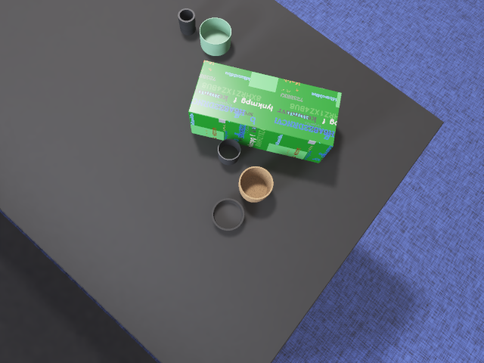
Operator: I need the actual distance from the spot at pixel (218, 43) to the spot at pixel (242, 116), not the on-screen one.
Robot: approximately 22.4 centimetres
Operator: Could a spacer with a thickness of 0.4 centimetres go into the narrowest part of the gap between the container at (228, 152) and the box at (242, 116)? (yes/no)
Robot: yes
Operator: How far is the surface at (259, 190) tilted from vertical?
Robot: approximately 90°
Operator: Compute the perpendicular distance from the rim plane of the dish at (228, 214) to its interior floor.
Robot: approximately 1.1 centimetres
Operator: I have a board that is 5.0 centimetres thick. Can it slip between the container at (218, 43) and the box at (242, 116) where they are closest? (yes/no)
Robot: yes
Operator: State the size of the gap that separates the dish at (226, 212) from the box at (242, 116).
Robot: approximately 10.9 centimetres
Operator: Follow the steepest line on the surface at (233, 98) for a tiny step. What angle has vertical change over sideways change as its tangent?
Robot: approximately 0°
